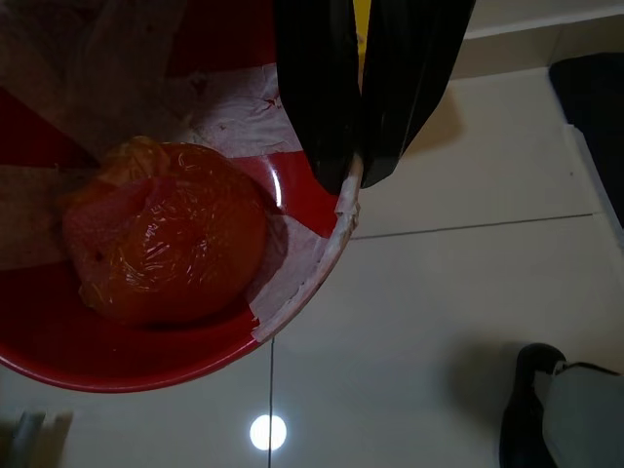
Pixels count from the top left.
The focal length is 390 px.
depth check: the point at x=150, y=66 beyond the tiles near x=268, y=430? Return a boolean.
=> False
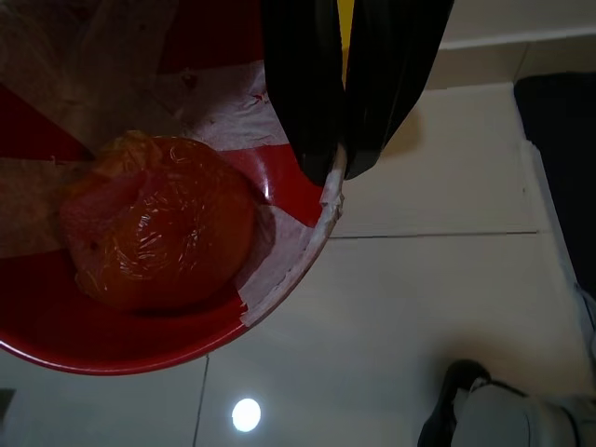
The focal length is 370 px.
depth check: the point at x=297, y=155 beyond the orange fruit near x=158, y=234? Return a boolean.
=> False
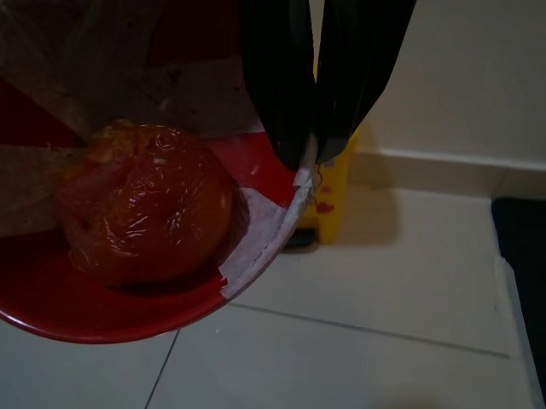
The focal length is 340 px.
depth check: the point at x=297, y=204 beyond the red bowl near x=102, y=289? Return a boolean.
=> False
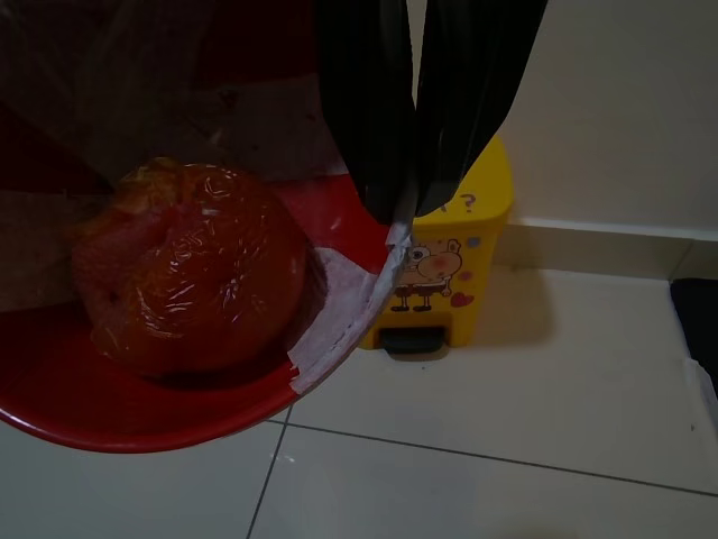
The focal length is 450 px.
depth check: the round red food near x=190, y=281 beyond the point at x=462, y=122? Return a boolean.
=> True
